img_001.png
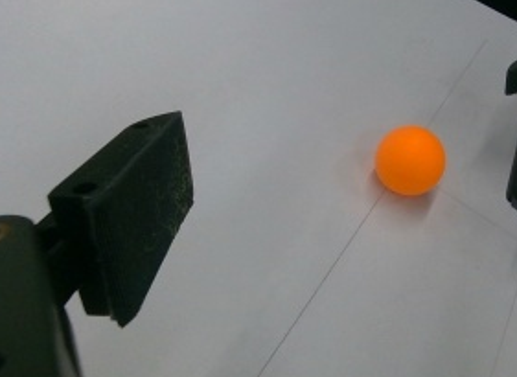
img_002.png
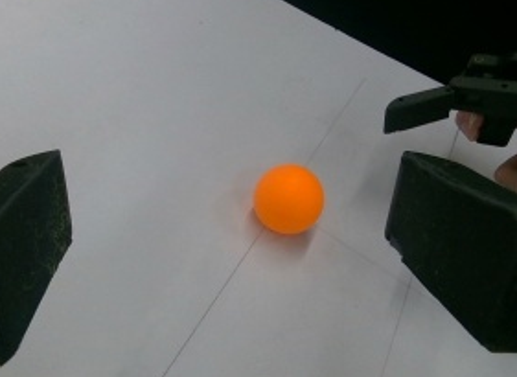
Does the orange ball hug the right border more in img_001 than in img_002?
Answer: yes
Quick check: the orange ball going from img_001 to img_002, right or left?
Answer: left
